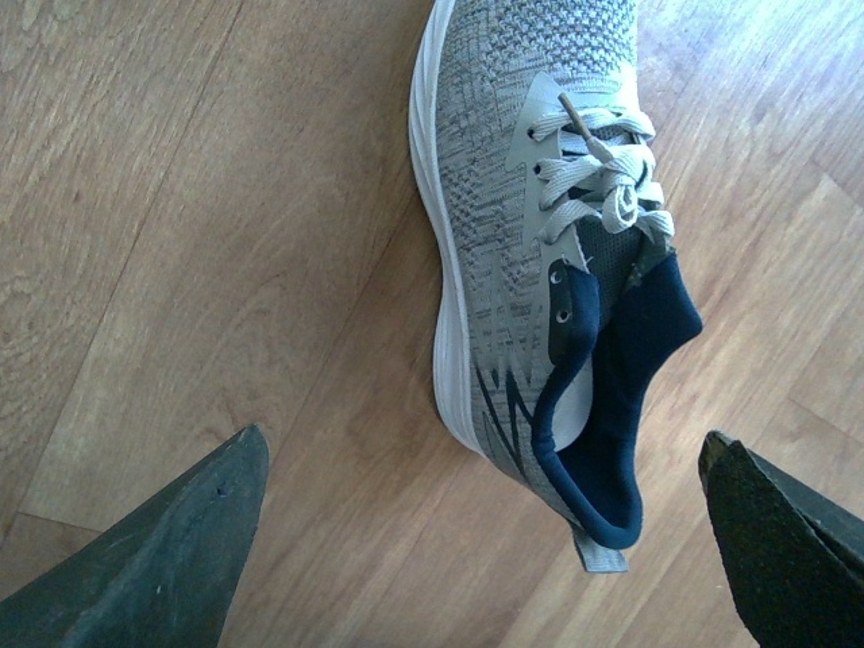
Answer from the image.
find the forward offset of the sneaker near <564, 300> from the fingertips along the gripper's pointing direction
Round it. -> About 9 centimetres
How far left or right of the fingertips is the sneaker near <564, 300>? Round it. -> Right: 4 centimetres
